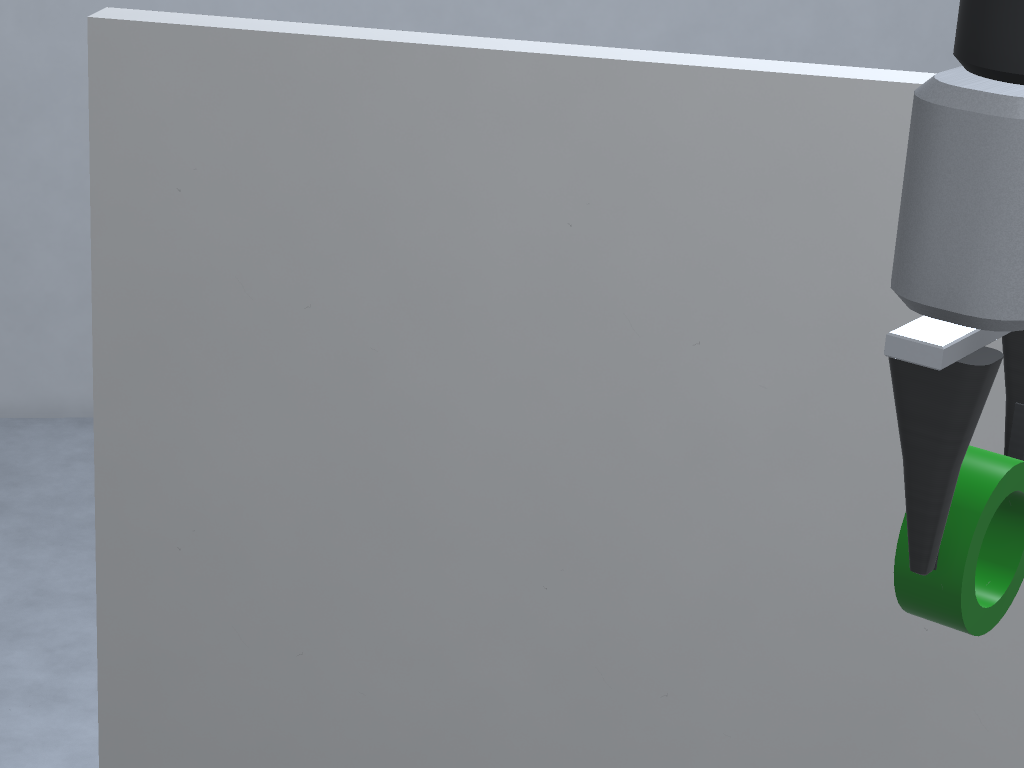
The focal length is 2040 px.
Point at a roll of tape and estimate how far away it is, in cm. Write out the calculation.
Pixel: (961, 546)
Edge pixels: (941, 624), (991, 452)
Apparent span = √((991 − 941)² + (624 − 452)²) = 179 px
Real span ≈ 4.6 cm
Depth = focal length × real span / apparent span = 2040 × 4.6 / 179 = 52.4 cm
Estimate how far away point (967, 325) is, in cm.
48.7
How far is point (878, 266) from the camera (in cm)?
66.0
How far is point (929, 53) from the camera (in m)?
3.028
